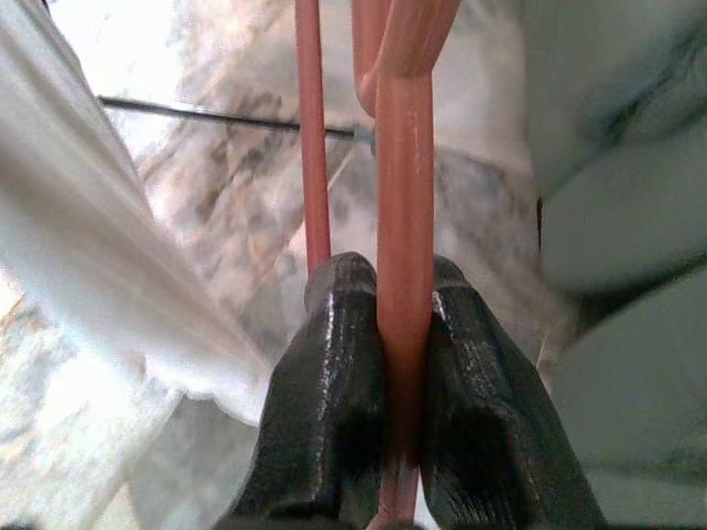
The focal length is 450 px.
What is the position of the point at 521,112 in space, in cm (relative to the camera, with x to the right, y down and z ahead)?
(35.0, -31.8, 93.7)

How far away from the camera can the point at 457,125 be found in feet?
3.010

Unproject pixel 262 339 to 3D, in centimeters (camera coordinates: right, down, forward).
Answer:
(-15.2, 12.5, 75.3)

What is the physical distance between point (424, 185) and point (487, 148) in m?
0.908

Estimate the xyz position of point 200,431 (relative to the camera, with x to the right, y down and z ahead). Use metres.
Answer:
(-0.235, 0.256, 0.691)

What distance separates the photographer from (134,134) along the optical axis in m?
0.856

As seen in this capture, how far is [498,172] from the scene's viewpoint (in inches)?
35.06

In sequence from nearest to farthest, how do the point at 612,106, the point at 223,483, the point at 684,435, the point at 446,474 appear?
the point at 446,474
the point at 684,435
the point at 612,106
the point at 223,483

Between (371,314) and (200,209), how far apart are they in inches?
31.93

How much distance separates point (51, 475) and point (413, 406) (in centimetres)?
78.6

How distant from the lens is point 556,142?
76.3 centimetres

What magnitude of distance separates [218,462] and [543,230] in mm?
671

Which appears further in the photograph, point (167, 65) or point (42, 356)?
point (167, 65)

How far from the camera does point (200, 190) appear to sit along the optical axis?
833 millimetres

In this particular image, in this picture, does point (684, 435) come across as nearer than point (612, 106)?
Yes

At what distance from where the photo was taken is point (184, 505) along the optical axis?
25.83 inches

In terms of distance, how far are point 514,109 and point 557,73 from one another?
0.170 meters

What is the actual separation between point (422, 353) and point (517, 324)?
794 mm

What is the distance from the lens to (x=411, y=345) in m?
0.067

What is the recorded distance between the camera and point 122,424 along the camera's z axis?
2.245ft

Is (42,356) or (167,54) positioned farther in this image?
(167,54)

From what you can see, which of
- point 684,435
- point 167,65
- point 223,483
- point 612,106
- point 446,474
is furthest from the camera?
point 167,65

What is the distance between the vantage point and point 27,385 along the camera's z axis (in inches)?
27.21
